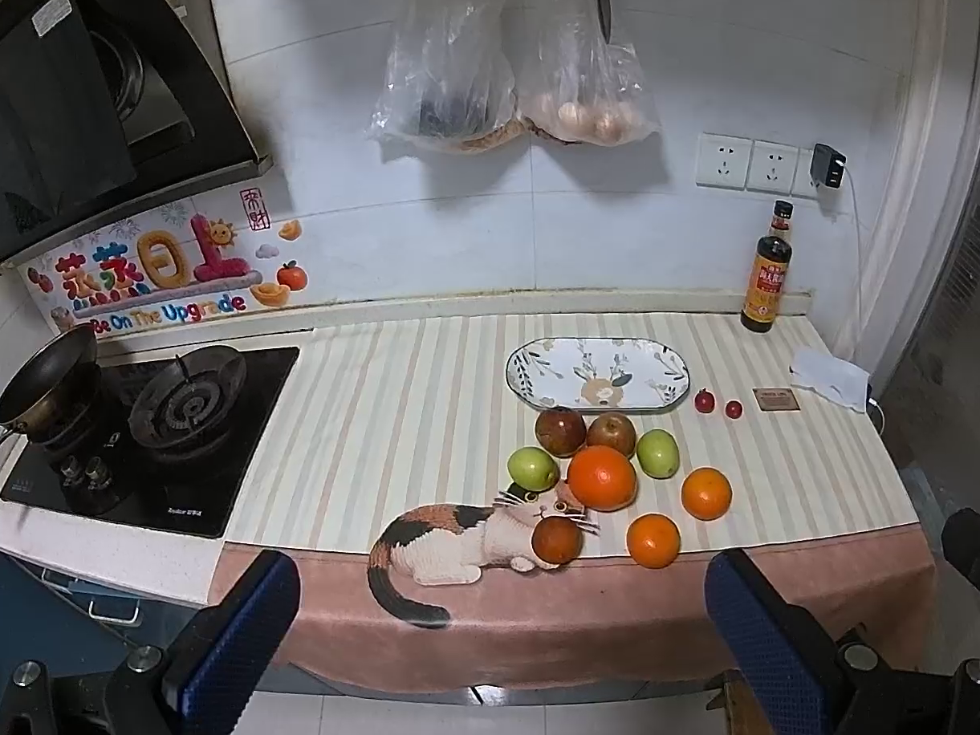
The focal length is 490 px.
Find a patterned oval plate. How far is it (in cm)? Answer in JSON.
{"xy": [638, 375], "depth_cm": 73.2}
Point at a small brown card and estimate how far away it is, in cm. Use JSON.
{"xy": [771, 401], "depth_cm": 68.4}
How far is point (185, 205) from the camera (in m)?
0.693
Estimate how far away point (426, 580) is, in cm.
53.2
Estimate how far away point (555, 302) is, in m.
0.849
